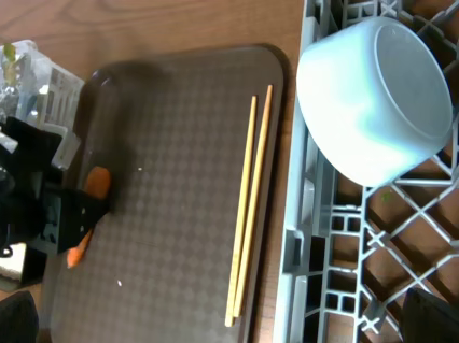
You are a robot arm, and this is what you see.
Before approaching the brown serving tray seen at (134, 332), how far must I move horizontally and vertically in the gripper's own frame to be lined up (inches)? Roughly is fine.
left by 4 in, down by 10 in
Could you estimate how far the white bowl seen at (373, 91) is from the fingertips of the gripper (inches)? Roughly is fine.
7 in
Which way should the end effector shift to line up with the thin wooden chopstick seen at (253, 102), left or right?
right
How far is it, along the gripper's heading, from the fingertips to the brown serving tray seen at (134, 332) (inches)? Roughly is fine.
9 in
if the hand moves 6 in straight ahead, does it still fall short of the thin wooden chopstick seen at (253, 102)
yes
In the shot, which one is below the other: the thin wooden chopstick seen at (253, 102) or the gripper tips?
the gripper tips
